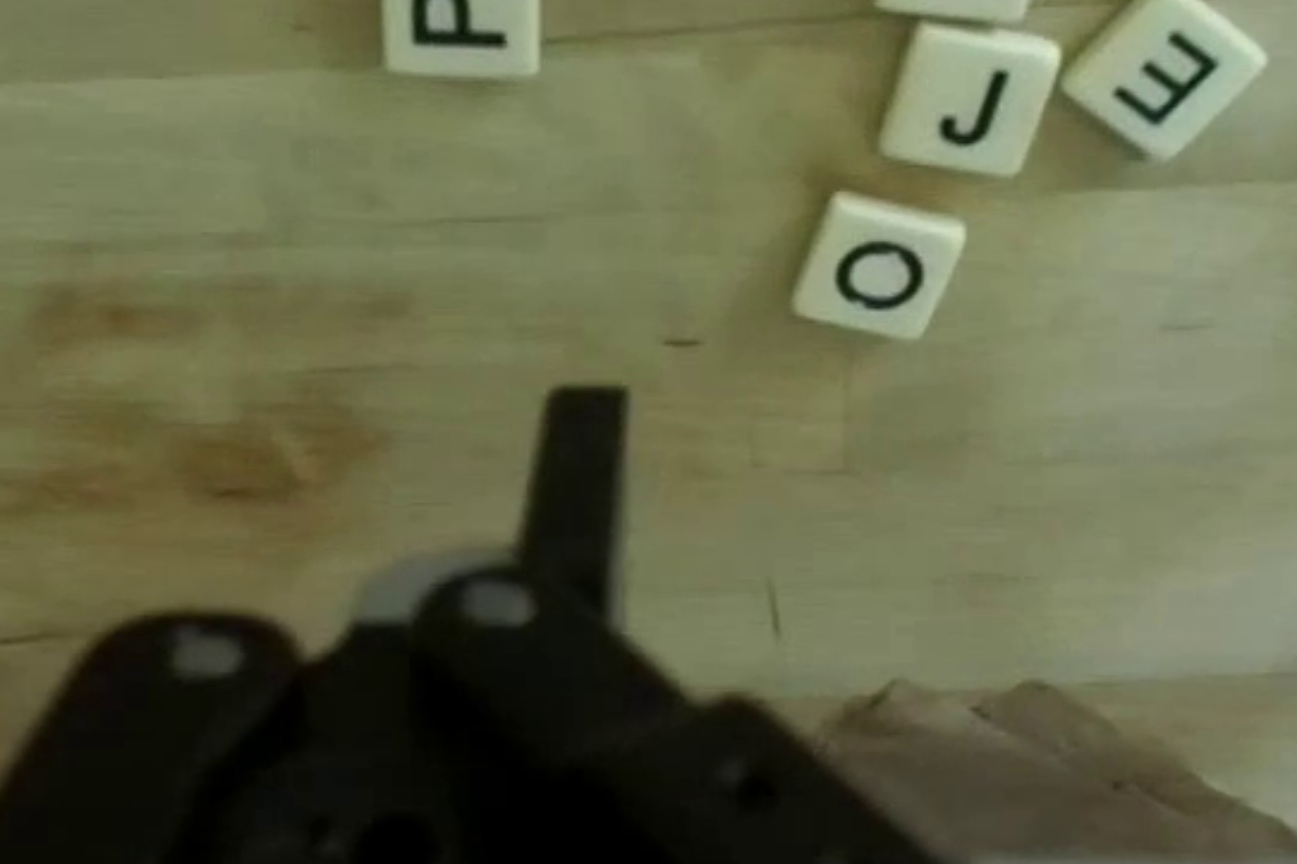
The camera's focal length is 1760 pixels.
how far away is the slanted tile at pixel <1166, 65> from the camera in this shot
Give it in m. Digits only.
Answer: 0.217
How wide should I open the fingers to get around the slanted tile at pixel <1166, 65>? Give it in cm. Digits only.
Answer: 1.9
